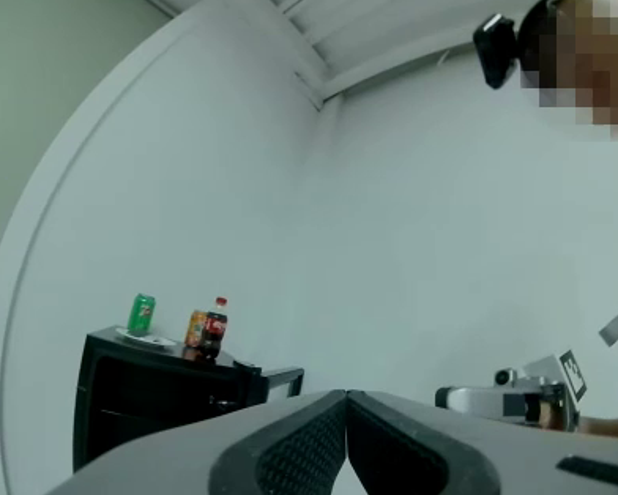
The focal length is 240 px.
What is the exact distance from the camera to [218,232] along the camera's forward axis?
0.994m

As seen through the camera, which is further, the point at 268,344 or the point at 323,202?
the point at 323,202

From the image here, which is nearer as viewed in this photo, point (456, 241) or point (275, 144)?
point (456, 241)

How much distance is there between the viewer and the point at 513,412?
0.119m

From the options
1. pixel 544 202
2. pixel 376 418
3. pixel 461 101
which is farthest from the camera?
pixel 461 101

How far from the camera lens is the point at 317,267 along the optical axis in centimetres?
103.6

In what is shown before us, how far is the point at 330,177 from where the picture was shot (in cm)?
124.6

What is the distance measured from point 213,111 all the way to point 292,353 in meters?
1.125

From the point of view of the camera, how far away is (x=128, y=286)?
2.353 feet

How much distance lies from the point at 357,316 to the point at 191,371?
0.570 m

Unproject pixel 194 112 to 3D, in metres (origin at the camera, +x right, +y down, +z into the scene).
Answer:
(-0.496, -0.584, 0.943)

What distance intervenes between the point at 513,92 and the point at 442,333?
118.9 cm

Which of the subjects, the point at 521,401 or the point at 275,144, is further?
the point at 275,144

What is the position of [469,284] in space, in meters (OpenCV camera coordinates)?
(0.497, 0.106, 0.636)

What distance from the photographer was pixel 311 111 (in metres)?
1.520

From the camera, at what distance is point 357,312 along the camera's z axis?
2.723 feet

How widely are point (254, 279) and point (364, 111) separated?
117.6 cm

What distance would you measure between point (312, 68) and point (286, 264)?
1.288 meters

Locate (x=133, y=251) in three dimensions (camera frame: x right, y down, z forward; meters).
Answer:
(-0.607, -0.001, 0.744)

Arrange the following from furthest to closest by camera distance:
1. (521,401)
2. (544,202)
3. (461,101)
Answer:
1. (461,101)
2. (544,202)
3. (521,401)

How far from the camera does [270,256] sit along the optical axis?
118.1 centimetres

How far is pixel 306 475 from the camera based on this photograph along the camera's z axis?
0.205 feet

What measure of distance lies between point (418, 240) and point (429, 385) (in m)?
0.498
